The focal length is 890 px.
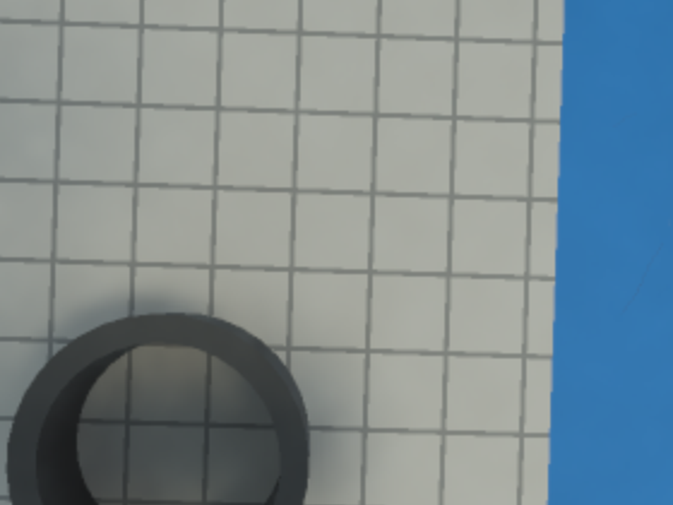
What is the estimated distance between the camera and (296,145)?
0.330 meters

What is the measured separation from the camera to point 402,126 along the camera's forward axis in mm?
331

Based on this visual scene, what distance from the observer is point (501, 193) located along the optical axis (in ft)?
1.085

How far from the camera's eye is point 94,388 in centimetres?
32.3

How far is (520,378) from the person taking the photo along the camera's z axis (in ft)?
1.072

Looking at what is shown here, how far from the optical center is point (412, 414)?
1.066 feet

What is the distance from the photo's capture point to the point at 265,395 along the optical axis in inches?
10.88
